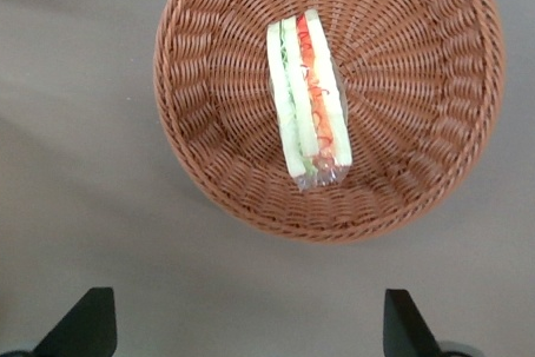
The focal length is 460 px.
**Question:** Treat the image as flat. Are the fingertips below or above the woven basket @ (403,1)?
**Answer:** Below.

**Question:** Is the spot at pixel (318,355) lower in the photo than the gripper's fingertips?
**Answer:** Yes.

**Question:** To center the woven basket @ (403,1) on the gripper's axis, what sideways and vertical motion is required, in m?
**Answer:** Right 0.117 meters, then up 0.141 meters.

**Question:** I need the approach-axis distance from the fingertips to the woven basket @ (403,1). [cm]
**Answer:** 26.9 centimeters.

